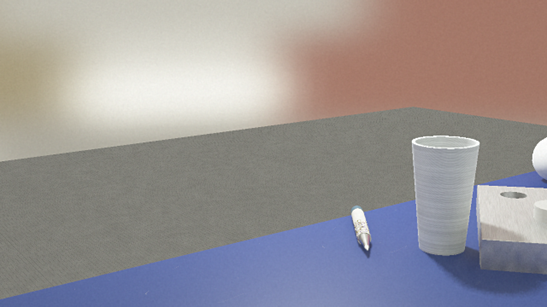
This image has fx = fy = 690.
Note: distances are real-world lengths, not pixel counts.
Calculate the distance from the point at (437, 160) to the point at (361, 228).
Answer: 12.3 cm
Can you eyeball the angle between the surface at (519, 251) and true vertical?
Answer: 0 degrees
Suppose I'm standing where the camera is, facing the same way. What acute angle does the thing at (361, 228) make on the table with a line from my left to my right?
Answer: 88 degrees
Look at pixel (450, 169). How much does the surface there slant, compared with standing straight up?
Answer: 5 degrees
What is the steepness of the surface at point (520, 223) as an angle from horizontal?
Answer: 0 degrees
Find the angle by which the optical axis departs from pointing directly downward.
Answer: 78 degrees
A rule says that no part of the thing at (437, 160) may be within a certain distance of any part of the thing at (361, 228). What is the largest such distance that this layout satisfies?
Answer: 4.9 cm
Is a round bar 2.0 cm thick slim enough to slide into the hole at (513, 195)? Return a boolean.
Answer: True
